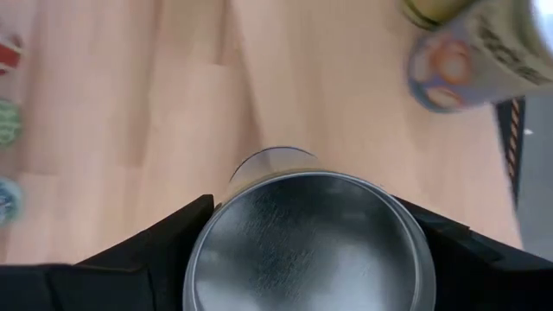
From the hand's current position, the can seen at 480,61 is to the right.
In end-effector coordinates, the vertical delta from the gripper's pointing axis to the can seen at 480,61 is 0.051 m up.
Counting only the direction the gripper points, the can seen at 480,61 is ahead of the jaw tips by 0.083 m.
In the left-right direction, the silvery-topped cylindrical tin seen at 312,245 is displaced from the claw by 0.001 m right.
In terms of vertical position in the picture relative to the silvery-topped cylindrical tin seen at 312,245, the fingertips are further up.
